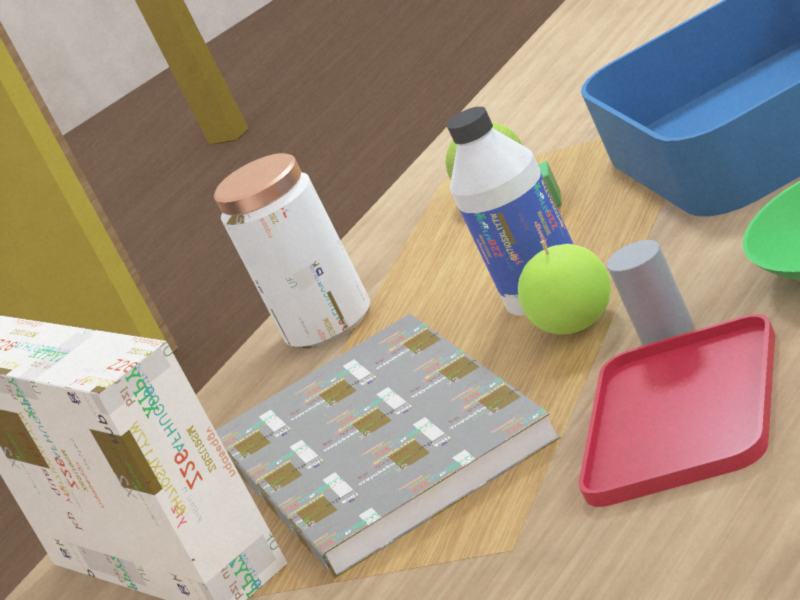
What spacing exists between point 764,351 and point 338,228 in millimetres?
2631

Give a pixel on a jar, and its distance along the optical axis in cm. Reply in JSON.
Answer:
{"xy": [292, 251], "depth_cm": 173.3}

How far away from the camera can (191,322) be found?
13.026 feet

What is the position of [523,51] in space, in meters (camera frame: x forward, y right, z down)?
(2.153, 0.114, -0.230)

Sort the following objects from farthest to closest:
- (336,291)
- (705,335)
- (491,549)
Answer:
1. (336,291)
2. (705,335)
3. (491,549)

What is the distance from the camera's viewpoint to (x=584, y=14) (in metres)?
2.17

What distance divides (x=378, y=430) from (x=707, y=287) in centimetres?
24.4

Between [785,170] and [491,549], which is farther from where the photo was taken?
[785,170]

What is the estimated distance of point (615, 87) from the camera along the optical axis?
1846 millimetres

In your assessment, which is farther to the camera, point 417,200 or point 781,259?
point 417,200

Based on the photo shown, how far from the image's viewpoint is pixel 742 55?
1.87 m

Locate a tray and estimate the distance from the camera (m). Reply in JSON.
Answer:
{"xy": [680, 411], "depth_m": 1.446}

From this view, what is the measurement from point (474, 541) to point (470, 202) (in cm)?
29.9

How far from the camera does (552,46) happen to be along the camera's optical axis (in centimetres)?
213.1

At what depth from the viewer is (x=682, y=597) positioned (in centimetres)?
127.5

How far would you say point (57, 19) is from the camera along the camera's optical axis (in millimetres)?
5231

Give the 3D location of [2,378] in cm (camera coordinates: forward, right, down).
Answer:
(150.0, -25.6, 5.1)

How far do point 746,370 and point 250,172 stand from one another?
1.531 feet

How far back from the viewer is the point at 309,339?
5.789 ft
